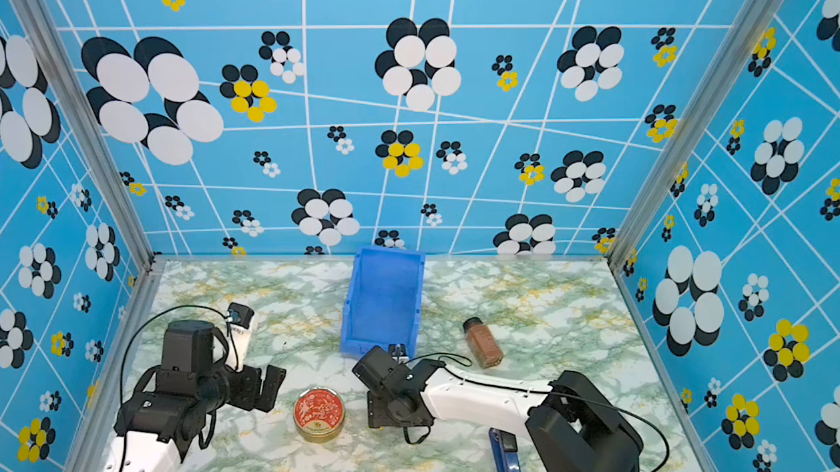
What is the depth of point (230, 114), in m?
0.98
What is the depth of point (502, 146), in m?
1.03
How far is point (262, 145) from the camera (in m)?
1.03
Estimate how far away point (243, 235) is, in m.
1.23
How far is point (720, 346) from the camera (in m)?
0.93
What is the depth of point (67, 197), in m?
0.95
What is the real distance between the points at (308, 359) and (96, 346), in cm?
45.7
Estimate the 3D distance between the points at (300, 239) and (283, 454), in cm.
53.4
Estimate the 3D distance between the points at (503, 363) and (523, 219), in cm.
37.1
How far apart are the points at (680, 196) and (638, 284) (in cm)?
22.9
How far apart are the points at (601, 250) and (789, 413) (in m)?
0.56
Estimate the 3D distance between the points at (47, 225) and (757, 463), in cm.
130.6
